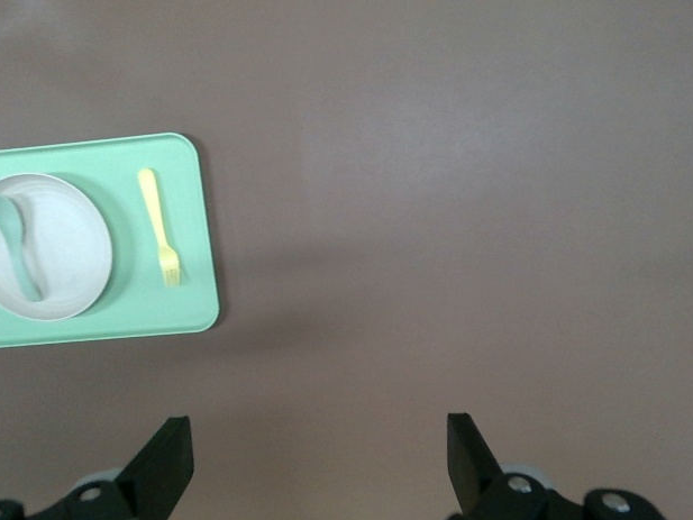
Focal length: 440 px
the plate at (71, 244) camera depth: 0.59 metres
the fork at (157, 227) camera depth: 0.58 metres
the surface at (97, 113) camera depth: 0.56 metres
the surface at (392, 315) camera depth: 0.59 metres
the surface at (6, 318) camera depth: 0.61 metres
the surface at (131, 507) camera depth: 0.11 metres
depth reading for the surface at (310, 312): 0.59 metres
